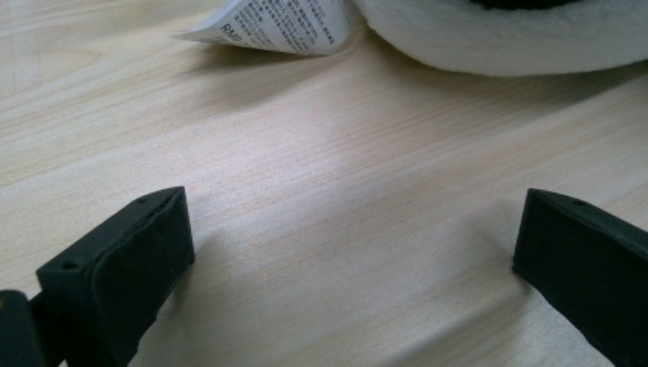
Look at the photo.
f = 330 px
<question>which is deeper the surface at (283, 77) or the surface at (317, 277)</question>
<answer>That would be the surface at (283, 77).</answer>
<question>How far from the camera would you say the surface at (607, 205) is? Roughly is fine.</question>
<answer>Close to 4 inches.</answer>
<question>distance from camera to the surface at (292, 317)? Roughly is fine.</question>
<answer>4 inches, roughly.</answer>
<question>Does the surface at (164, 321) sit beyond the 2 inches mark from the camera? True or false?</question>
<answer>true</answer>
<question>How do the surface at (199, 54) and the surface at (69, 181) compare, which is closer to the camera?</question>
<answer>The surface at (69, 181) is nearer the lens.</answer>
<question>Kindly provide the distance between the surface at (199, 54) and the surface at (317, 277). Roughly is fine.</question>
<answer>4 inches</answer>
